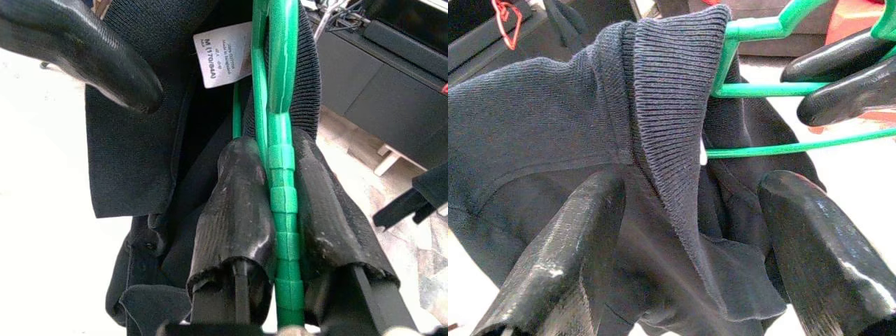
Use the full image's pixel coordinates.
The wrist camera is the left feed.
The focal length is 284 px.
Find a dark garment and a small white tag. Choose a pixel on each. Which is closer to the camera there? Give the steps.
Dark garment: pixel (140, 146), depth ~ 15.6 cm
Small white tag: pixel (223, 54), depth ~ 12.4 cm
Compare the depths: 12.4 < 15.6
Answer: small white tag
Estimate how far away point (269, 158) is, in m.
0.070
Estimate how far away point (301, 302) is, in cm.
6.0
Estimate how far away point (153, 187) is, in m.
0.171
